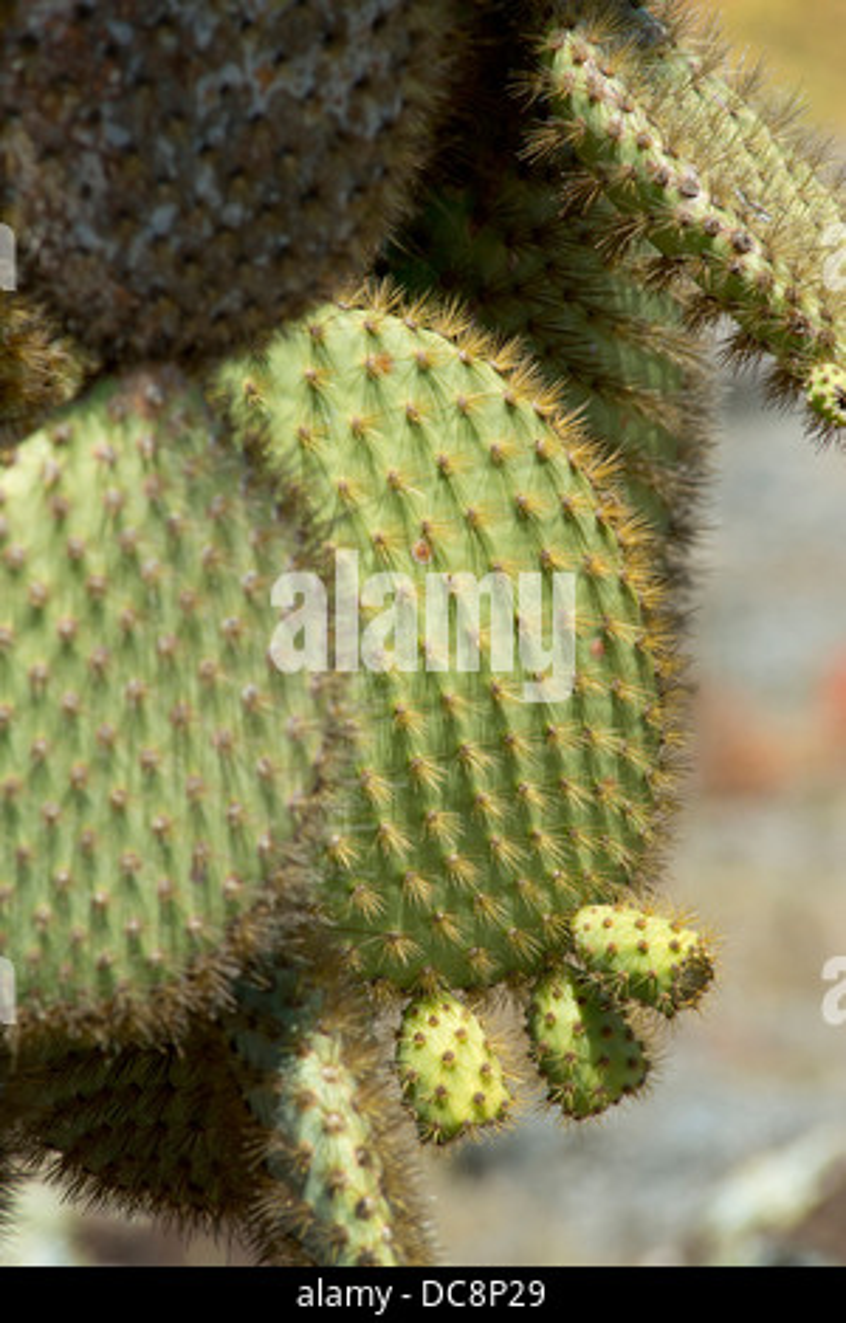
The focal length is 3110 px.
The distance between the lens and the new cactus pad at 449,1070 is 130 centimetres.
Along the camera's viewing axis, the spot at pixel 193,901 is 115 centimetres out.
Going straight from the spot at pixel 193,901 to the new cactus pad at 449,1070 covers 20 centimetres.
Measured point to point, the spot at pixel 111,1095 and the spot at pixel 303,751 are 24 centimetres apart.
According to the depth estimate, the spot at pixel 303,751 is 116 centimetres from the camera.
